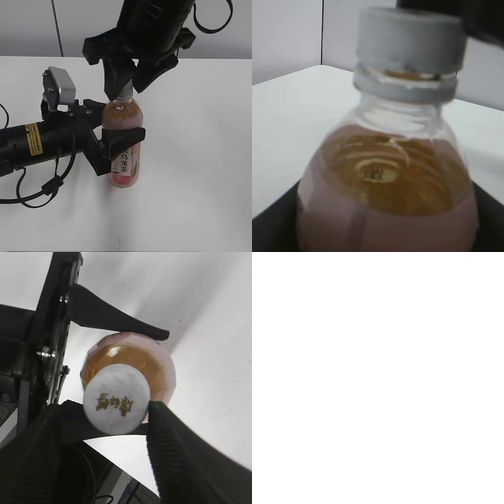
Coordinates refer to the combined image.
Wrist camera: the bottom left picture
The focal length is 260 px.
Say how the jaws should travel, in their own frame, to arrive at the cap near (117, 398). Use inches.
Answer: Go 0.2 inches to the right, 0.6 inches up and 0.1 inches back.
